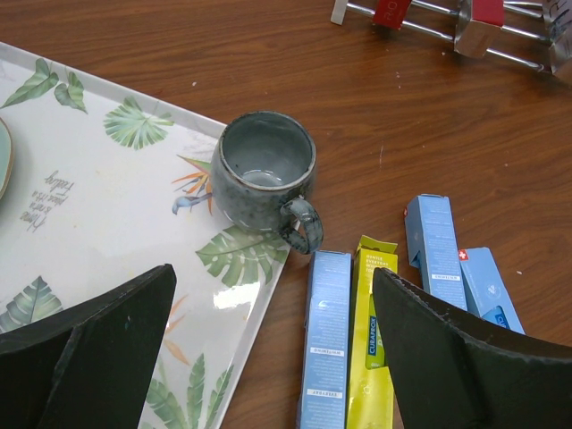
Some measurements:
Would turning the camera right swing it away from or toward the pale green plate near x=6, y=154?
away from
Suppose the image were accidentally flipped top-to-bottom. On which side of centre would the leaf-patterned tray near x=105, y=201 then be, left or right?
left
